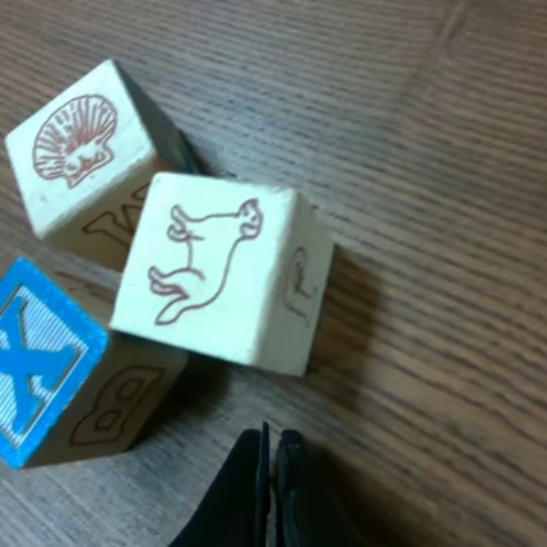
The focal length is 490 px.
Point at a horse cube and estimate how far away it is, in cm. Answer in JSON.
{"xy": [221, 295], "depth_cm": 8.2}
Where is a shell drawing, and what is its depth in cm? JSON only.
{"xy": [72, 151], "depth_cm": 10.0}
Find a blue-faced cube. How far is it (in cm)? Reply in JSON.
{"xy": [58, 385], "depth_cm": 8.6}
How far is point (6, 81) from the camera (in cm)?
15.9
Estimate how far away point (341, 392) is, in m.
0.10
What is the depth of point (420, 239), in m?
0.10
